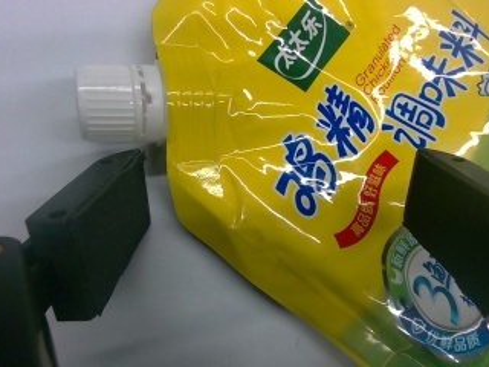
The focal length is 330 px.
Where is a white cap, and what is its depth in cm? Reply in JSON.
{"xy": [112, 101], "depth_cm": 8.6}
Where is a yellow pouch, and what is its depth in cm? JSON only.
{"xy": [359, 153], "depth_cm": 10.8}
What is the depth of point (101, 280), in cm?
6.6
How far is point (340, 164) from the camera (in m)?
0.105
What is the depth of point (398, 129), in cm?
11.2
